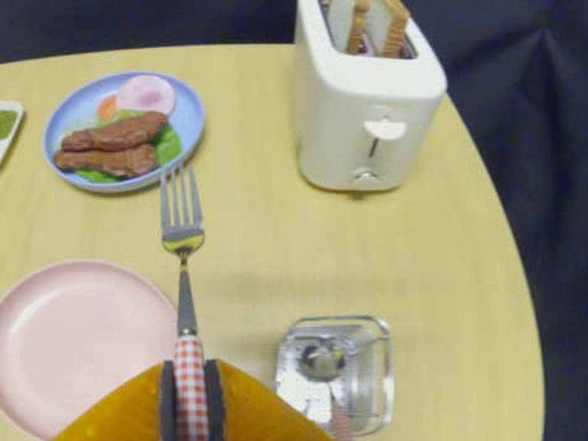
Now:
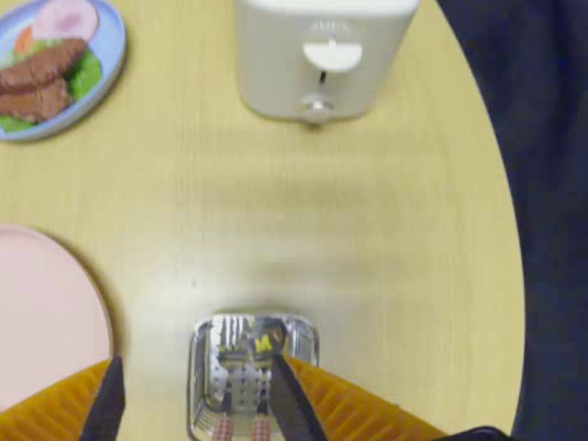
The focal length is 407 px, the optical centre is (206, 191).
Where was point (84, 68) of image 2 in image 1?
[165, 138]
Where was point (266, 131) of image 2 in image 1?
[319, 200]
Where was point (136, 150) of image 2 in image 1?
[211, 209]
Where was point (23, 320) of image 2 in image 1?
[91, 350]
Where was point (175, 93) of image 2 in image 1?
[244, 166]
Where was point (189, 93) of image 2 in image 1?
[256, 167]
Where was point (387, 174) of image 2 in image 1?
[417, 234]
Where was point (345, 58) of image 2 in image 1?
[395, 132]
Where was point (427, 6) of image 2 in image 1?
[446, 97]
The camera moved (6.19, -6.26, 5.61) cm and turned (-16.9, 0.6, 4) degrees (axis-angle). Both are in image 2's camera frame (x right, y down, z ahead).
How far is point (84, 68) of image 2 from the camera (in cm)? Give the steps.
In image 1: (165, 138)
Lens distortion: too large to triangulate
Estimated depth: about 39.5 cm
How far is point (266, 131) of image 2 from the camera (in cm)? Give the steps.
In image 1: (319, 200)
Lens distortion: too large to triangulate
Estimated depth: about 36.1 cm
